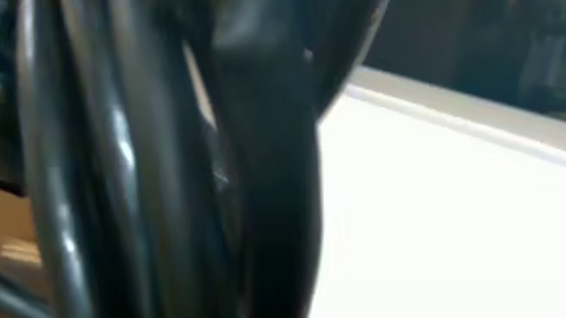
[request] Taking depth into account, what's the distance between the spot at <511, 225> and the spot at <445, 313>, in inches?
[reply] 4.9 in
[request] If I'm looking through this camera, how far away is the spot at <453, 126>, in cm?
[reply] 68.1 cm
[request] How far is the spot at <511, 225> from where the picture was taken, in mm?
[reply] 644 mm
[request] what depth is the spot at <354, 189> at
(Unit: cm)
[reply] 78.3 cm
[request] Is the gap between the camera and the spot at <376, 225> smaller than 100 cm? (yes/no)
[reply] Yes
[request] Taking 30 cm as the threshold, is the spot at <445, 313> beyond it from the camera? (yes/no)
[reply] Yes
